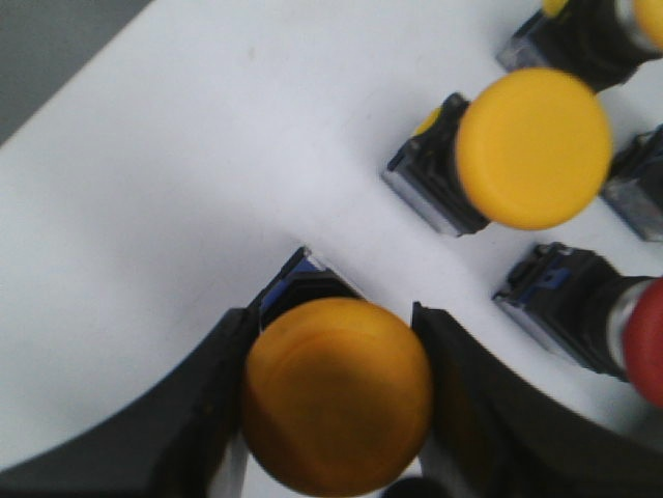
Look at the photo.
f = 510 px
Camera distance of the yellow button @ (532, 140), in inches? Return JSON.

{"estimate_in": 4.8}

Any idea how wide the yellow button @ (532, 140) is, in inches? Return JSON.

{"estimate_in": 1.5}

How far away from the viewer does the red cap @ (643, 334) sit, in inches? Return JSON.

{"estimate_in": 5.1}

